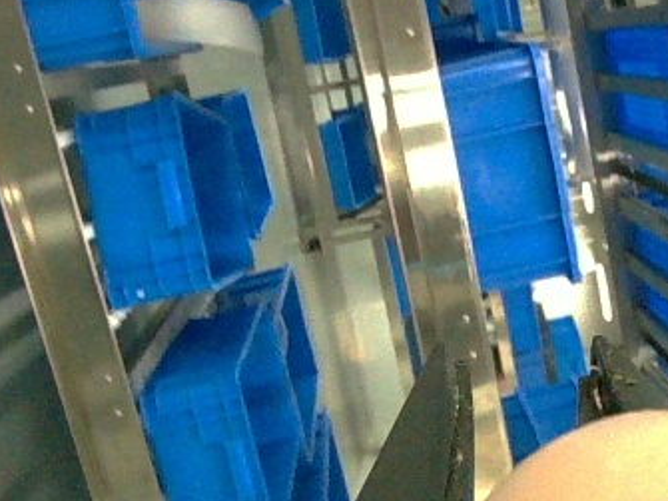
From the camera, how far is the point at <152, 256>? 129.3 cm
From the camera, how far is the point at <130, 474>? 130.1 cm
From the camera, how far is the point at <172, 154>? 126.3 cm
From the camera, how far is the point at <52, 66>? 112.7 cm
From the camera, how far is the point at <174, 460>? 137.9 cm
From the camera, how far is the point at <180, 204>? 126.4 cm
